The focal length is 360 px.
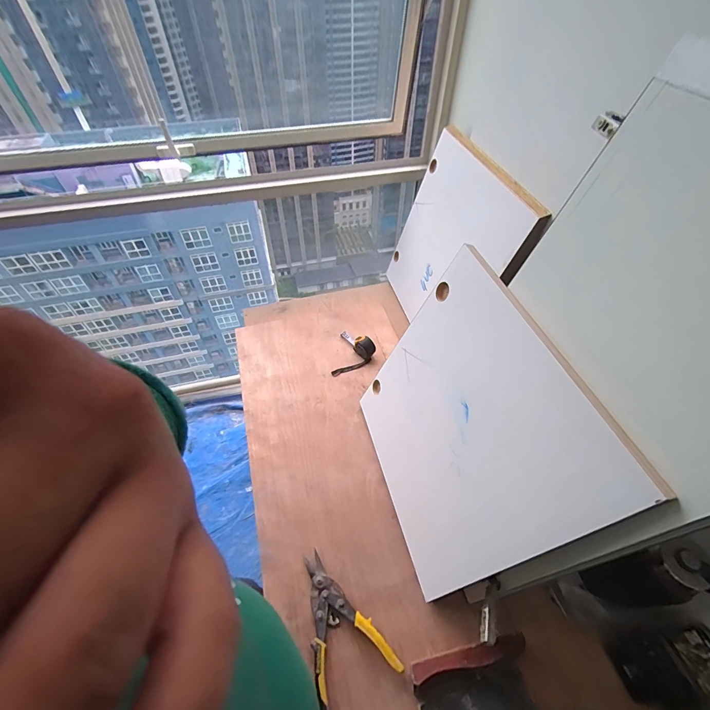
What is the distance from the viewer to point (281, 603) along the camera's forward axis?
2.162 feet

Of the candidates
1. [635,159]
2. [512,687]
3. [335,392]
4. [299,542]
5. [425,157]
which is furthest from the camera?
[425,157]

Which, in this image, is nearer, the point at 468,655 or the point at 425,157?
the point at 468,655

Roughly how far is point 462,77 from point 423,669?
1.217 metres

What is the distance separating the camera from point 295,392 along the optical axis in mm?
961

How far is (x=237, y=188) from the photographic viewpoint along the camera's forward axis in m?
1.058

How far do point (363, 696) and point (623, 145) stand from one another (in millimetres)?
851

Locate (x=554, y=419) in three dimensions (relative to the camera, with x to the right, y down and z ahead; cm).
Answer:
(35.1, 11.4, 63.9)

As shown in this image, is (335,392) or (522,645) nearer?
(522,645)

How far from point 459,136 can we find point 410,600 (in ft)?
3.327

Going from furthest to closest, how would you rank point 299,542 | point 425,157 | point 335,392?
point 425,157
point 335,392
point 299,542

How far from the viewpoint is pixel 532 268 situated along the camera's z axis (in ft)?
1.702

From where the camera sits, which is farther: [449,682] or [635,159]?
[449,682]

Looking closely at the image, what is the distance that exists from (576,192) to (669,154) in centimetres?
8.9

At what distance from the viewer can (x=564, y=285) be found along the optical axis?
1.640 feet

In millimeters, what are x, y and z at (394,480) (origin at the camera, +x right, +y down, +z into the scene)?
(86, 275, 794)

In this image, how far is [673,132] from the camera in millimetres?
368

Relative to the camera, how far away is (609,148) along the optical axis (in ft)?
1.343

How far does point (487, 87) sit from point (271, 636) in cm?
107.1

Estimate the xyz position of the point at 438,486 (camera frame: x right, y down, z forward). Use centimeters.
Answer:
(17.0, 26.9, 74.0)

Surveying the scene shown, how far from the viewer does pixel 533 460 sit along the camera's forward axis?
656 mm

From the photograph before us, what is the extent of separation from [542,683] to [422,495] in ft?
1.092

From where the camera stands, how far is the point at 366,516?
76.3 cm
